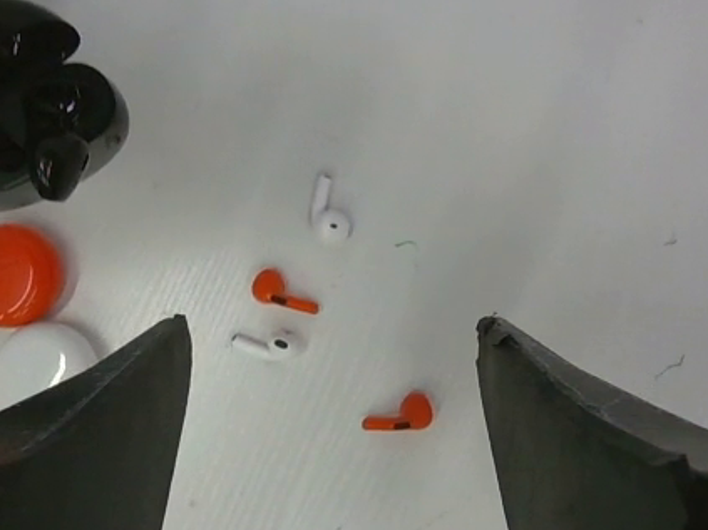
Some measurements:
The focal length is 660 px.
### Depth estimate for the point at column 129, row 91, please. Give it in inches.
12.5 inches.

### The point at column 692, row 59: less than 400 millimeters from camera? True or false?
True.

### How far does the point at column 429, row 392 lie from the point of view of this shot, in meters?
0.308 meters.

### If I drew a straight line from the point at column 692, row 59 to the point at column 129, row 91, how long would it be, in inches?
10.8 inches.

